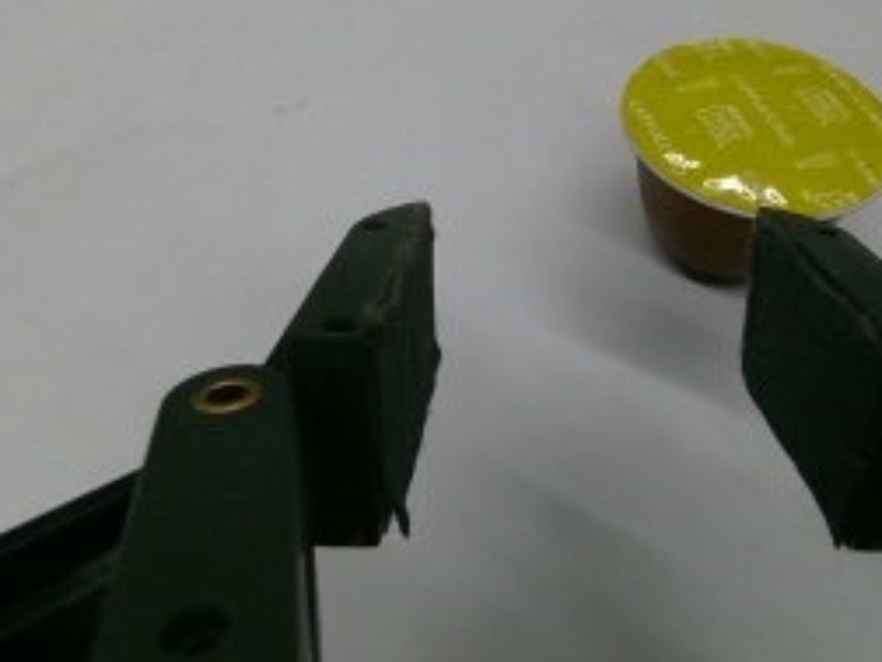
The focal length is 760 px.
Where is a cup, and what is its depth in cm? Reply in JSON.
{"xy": [757, 145], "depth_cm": 14.0}
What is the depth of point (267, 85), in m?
0.208
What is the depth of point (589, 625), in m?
0.123
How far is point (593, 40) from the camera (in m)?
0.227
